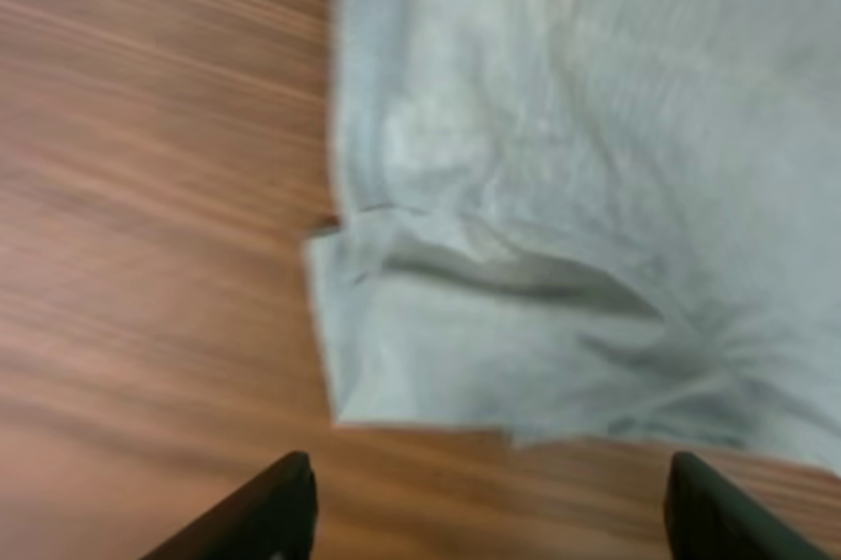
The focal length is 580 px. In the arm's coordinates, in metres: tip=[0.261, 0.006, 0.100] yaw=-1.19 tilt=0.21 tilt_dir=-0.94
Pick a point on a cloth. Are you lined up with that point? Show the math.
Cloth: pixel (697, 161)
Going straight down, the gripper lands at: (425, 241)
Error right in the image ≈ 0.102 m
Error up in the image ≈ 0.025 m
Image right, in the arm's axes = (cos(yaw), sin(yaw)) = (cos(-1.19), sin(-1.19)) = (0.372, -0.928)
Image up, in the arm's axes = (-sin(yaw), cos(yaw)) = (0.928, 0.372)
Move = error right × image right + error up × image up = 0.102 × (0.372, -0.928) + 0.025 × (0.928, 0.372) = (0.061, -0.085) m
Goal = tip + move = (0.261, 0.006) + (0.061, -0.085) = (0.322, -0.079) m
Length of the move = √(0.061² + (-0.085)²) = 0.105 m
Lined up (within 0.02 m)? 0.105 ≥ 0.02, so no
